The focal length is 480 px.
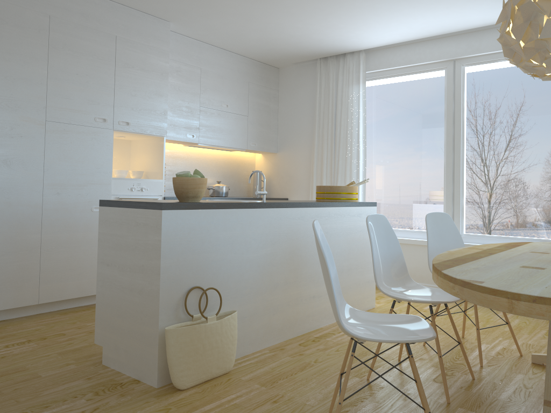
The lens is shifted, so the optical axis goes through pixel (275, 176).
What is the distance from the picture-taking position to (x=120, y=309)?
2.66 meters

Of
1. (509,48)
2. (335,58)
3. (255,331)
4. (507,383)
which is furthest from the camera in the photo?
(335,58)

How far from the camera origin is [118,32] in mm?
4307

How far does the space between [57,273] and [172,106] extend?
2054 mm

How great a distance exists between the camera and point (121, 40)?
434 cm

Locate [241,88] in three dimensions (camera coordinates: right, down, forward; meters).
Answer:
(-0.41, -1.08, 5.88)

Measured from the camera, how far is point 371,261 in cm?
424

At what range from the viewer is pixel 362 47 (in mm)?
5462

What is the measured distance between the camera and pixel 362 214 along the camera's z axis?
4.12 meters

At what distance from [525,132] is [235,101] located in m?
3.17

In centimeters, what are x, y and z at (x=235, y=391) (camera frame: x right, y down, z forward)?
(-20, 109, 241)

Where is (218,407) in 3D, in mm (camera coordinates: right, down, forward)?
(-266, 1084, 2230)

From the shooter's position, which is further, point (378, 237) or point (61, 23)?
point (61, 23)

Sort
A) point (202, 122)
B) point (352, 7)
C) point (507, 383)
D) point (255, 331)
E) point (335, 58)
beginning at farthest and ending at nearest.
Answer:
point (335, 58) > point (202, 122) > point (352, 7) > point (255, 331) > point (507, 383)

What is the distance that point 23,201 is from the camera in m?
3.66

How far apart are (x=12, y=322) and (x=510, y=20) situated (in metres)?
3.82

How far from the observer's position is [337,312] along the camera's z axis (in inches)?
70.9

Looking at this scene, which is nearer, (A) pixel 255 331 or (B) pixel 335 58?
(A) pixel 255 331

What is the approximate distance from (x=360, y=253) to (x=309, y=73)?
9.38 ft

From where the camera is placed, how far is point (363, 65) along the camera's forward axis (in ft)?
18.4

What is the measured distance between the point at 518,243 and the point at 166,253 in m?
2.15

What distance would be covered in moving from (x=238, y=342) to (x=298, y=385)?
539 mm

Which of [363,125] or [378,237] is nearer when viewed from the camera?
[378,237]
